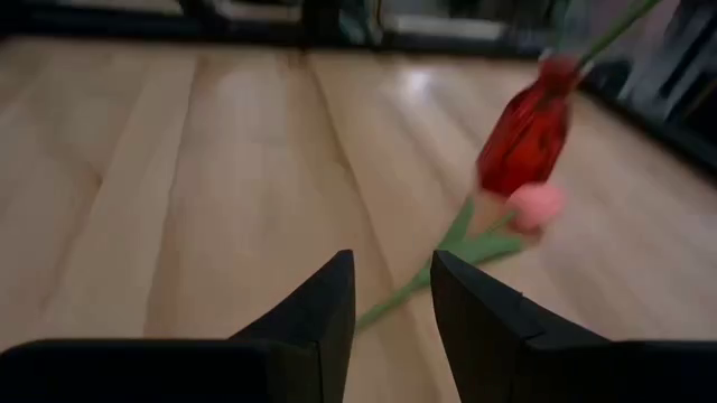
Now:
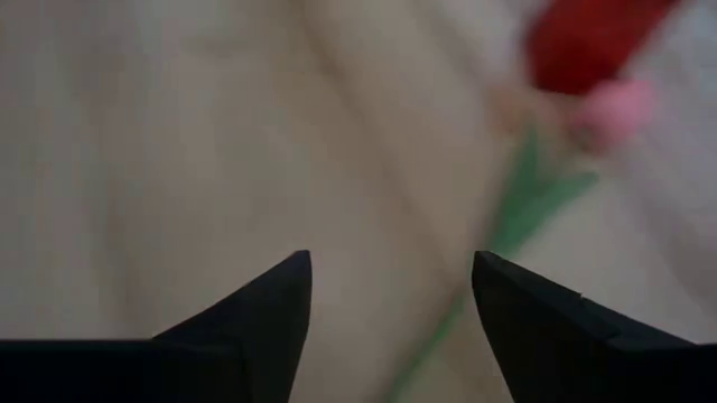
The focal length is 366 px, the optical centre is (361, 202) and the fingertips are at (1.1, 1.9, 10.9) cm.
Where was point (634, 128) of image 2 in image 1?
[544, 213]
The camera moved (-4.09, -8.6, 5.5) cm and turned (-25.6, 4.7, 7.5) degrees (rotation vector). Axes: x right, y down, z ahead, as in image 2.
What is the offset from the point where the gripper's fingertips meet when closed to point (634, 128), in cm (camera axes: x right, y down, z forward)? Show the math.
Same point in image 1: (544, 213)
Lens distortion: small
Without the rotation = (544, 213) rotated by (25.6, -4.7, -7.5) degrees = (513, 18)
Shift in x = 513 - 634 = -121 px
Pixels from centre = 513 - 361 = 152 px
Depth = (focal length · move right - pixels from centre · move ahead) / shift = (366 · (-4.09) - 152 · 5.5) / (-121) = (-1496.94 - 836) / (-121) = -2332.94 / (-121) = 19.3 cm
Right of the camera ≈ 14.6 cm
Down from the camera ≈ -4.0 cm
From the fingertips = (right, down, depth) - fingertips = (14.6, -4.0, 19.3) - (1.1, 1.9, 10.9) = (13.5, -5.9, 8.4) cm
Is that point where the fingertips would close? no
